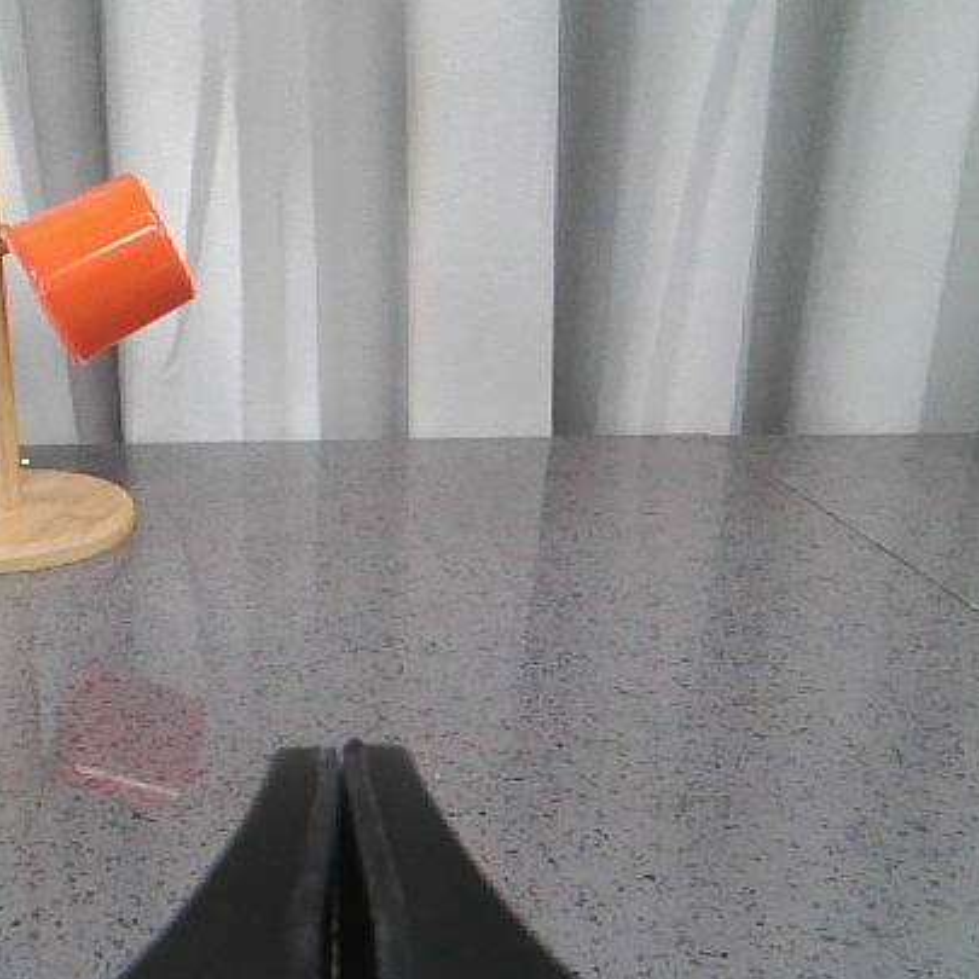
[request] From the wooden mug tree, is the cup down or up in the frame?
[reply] up
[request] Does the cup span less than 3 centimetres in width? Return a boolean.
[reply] false
